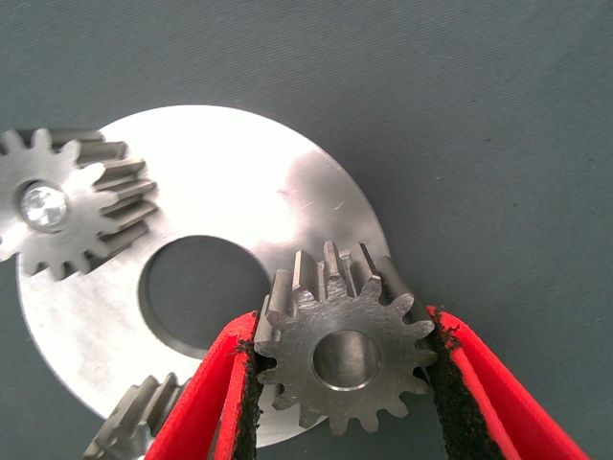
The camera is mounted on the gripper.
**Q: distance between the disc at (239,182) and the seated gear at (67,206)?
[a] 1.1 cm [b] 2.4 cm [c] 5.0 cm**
c

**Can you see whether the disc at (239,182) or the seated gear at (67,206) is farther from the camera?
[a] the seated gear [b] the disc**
b

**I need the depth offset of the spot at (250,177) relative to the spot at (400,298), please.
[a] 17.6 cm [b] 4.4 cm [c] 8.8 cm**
b

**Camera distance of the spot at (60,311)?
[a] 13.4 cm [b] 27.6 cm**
a

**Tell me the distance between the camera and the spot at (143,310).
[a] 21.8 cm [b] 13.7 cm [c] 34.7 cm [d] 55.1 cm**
b

